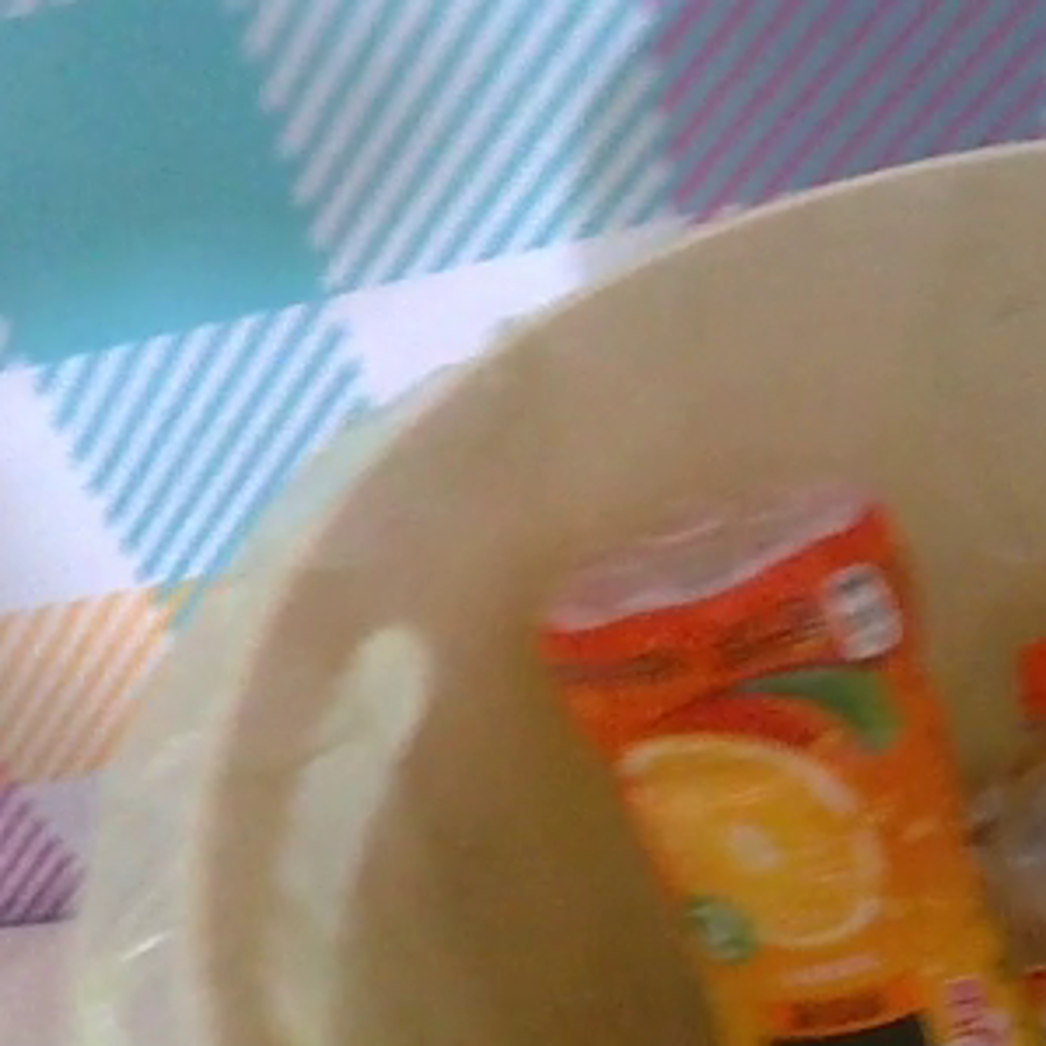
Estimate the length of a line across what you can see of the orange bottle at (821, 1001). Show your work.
True size ~ 5.2 cm
Edges: (718, 1034), (998, 946)
Size in the image = sqrt((998 - 718)**2 + (1034 - 946)**2) = 294 px
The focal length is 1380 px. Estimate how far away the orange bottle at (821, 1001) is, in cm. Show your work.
Distance from the camera = focal length * true size / size in the image = 1380 * 5.2 / 294 = 24.4 cm
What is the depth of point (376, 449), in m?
0.24
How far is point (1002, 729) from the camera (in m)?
0.33
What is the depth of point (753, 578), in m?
0.22
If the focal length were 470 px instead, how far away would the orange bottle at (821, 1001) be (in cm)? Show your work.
Distance from the camera = focal length * true size / size in the image = 470 * 5.2 / 294 = 8.3 cm
